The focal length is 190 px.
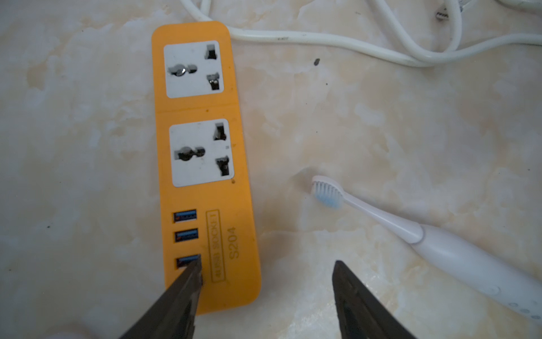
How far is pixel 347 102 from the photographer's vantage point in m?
0.15

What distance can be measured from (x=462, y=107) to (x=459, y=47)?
0.05 metres

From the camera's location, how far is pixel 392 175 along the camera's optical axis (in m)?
0.14

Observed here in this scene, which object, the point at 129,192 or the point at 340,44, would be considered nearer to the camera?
the point at 129,192

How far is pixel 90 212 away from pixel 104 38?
0.406ft

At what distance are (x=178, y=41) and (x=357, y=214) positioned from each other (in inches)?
6.28

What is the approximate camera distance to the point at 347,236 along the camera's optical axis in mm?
135

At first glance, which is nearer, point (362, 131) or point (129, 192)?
point (129, 192)

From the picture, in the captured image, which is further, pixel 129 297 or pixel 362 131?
pixel 362 131

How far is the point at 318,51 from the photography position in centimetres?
15.8

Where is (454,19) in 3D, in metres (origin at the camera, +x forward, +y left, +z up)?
(0.162, -0.159, 0.116)

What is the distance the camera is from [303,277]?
128 mm

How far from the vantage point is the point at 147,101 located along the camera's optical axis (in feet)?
0.46

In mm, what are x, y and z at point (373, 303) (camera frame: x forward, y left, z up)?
(68, -38, -46)

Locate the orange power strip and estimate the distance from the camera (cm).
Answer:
(205,112), 11.0 cm

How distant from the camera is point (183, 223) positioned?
0.10 meters

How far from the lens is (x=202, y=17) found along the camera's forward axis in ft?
0.49

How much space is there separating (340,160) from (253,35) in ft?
0.38
